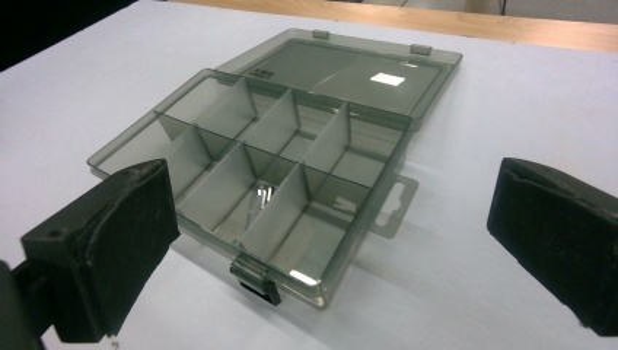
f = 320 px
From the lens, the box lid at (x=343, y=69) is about 12.9 in away.
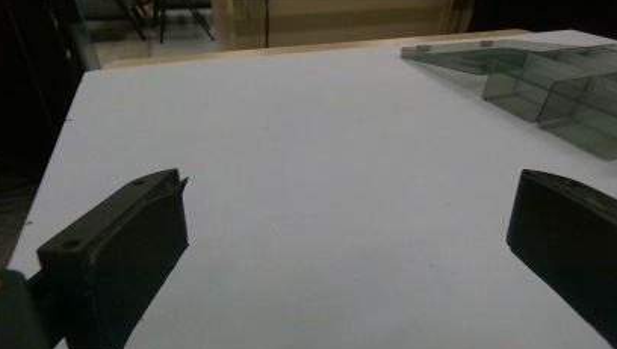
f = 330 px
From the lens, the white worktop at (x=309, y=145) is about 10.0 in away.
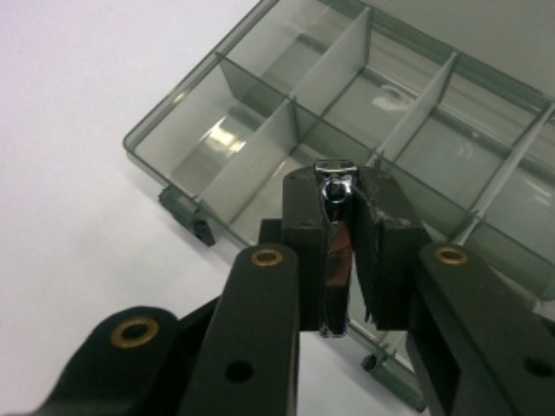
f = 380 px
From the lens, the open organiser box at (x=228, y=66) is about 7.4 in away.
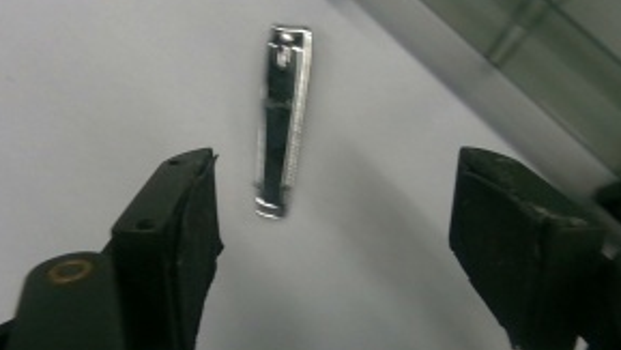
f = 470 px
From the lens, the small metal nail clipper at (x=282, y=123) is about 5.4 in away.
